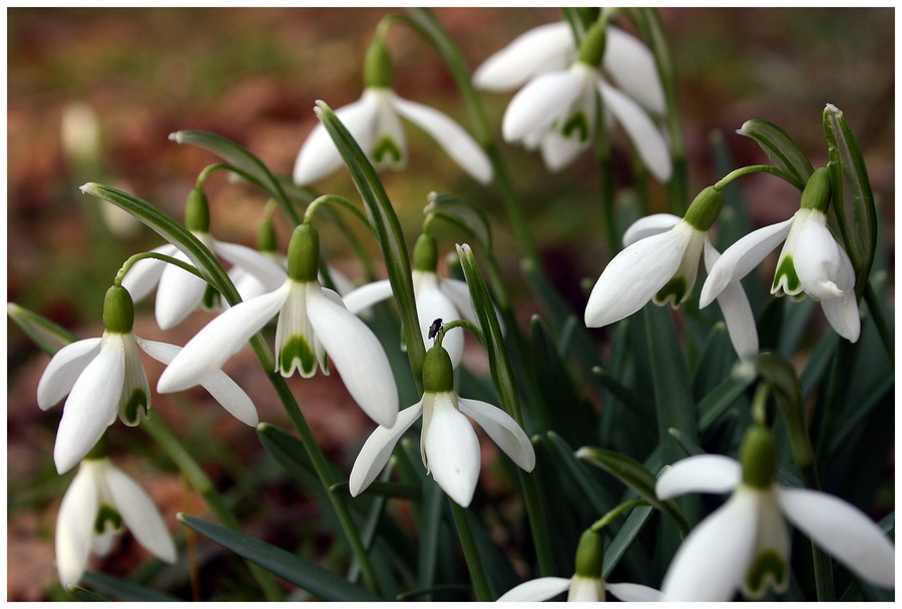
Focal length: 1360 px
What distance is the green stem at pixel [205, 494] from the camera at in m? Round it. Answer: 0.23
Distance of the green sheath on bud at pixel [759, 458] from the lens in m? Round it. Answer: 0.16
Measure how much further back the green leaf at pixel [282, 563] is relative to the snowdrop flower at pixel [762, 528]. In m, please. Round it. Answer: 0.05
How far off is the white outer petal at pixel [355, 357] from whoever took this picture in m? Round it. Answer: 0.18
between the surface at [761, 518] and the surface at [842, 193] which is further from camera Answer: surface at [842, 193]
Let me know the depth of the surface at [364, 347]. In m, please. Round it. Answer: 0.18
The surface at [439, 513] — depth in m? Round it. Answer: 0.23
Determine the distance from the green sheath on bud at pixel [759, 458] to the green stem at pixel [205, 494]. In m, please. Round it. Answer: 0.11
